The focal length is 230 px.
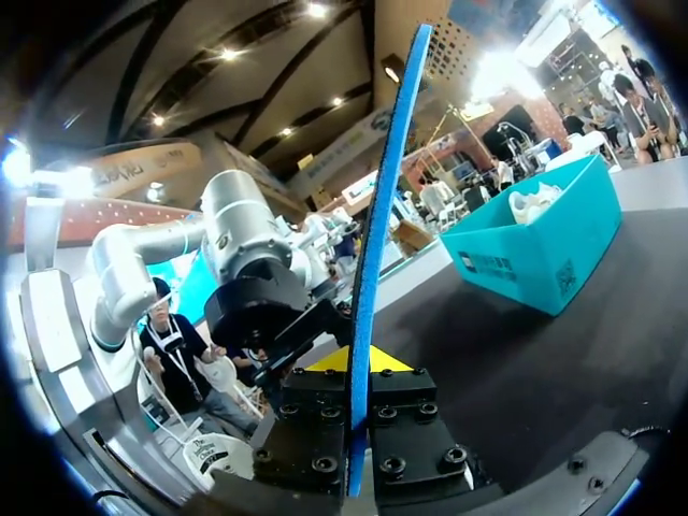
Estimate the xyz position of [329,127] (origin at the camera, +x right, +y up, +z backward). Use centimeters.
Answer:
(-96.8, 441.3, -630.4)

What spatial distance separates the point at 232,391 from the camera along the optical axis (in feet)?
4.22

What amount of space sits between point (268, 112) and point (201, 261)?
541.5 cm

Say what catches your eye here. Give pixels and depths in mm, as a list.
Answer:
- insole (378, 238): 70 mm

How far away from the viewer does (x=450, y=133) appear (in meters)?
5.33

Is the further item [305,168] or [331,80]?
[305,168]

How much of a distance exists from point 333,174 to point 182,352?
6.78m

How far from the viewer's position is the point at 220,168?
4.42m

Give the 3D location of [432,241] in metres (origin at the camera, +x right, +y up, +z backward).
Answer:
(0.449, 0.141, -1.335)

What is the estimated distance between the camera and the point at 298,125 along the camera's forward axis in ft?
18.55

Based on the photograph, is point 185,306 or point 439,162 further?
point 439,162

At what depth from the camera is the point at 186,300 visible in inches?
47.56

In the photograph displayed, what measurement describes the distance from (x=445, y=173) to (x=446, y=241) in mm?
6533

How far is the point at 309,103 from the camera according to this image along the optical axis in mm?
5117

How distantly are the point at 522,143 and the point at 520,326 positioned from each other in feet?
22.23

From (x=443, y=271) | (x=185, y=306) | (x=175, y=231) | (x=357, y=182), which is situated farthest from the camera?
(x=357, y=182)

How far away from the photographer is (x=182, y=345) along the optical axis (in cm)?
94.7

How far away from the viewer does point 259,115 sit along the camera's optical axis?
179.94 inches
